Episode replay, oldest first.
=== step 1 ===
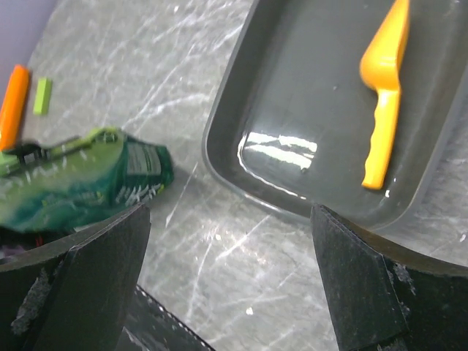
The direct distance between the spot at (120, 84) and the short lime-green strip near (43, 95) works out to 0.190 m.
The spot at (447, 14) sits 0.342 m from the camera.
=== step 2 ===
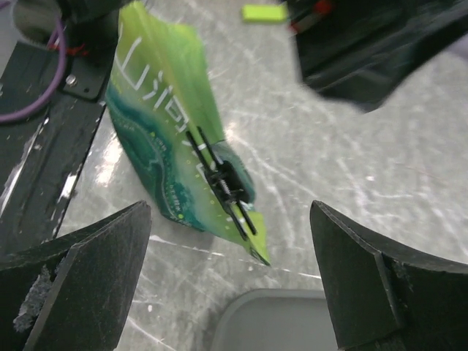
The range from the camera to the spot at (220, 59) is 0.457 m.
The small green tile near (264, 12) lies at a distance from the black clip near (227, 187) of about 0.390 m.
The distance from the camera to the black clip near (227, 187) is 0.217 m.
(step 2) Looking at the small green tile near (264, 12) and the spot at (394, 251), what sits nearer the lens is the spot at (394, 251).
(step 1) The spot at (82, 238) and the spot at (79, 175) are 0.265 m apart.
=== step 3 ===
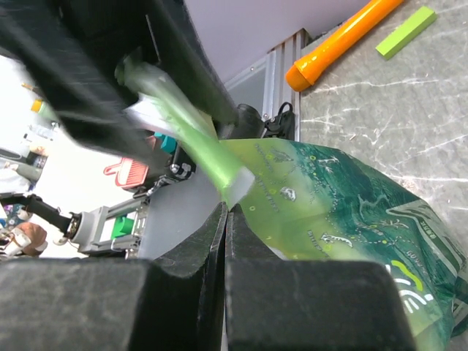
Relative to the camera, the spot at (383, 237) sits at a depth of 0.206 m.
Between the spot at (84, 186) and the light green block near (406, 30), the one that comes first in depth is the light green block near (406, 30).
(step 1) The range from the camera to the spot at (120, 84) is 0.522 m.
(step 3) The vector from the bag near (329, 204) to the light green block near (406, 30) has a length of 0.320 m.
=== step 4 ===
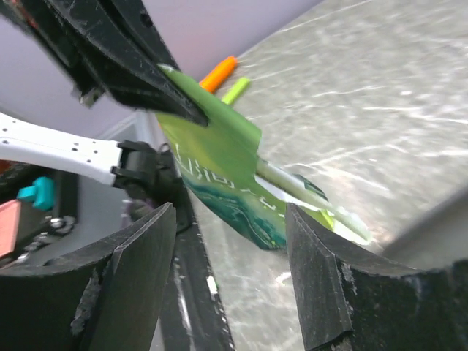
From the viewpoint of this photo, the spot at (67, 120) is 0.723 m away.
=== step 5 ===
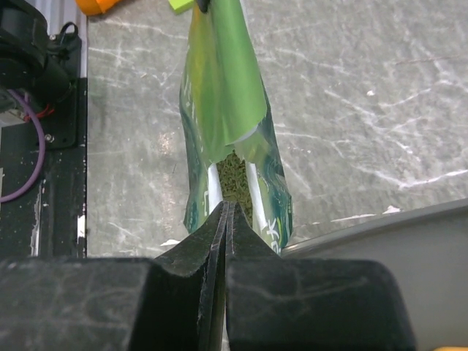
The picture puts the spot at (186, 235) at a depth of 0.386 m.
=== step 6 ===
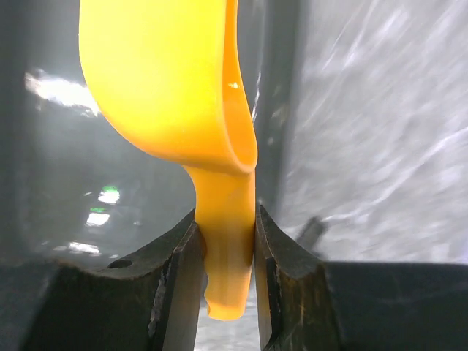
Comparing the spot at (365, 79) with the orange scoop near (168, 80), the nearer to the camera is the orange scoop near (168, 80).
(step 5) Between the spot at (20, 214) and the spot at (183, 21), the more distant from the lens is the spot at (183, 21).
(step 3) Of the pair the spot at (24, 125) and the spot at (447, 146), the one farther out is the spot at (24, 125).
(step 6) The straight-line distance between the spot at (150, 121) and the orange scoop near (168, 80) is 0.013 m.
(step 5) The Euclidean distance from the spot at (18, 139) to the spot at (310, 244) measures 0.448 m.
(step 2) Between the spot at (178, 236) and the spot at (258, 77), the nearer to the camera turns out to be the spot at (178, 236).
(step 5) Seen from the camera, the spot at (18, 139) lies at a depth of 0.424 m.
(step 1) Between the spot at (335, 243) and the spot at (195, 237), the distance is 0.336 m.
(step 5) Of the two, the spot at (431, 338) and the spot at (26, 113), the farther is the spot at (26, 113).
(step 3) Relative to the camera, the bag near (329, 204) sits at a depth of 0.226 m.
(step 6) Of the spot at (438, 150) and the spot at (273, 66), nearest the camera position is the spot at (273, 66).
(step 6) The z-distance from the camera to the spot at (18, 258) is 0.271 m.
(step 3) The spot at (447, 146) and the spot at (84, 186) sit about 1.426 m from each other.
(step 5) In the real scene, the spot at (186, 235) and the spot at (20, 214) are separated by 0.236 m, point to point.
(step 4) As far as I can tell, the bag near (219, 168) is 0.274 m from the camera.
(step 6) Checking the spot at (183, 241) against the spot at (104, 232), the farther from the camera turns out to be the spot at (104, 232).
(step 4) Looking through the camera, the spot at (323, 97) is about 0.548 m away.
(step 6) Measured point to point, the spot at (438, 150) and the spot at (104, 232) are 0.423 m apart.
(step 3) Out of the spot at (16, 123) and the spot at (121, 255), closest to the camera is the spot at (121, 255).
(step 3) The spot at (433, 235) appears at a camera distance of 0.216 m.
